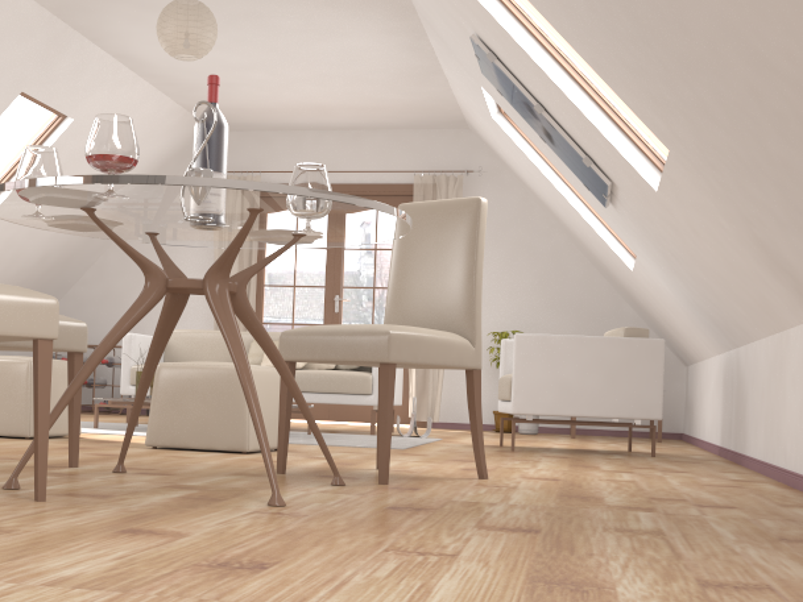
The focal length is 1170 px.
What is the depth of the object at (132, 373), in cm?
731.1
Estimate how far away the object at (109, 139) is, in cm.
294.4
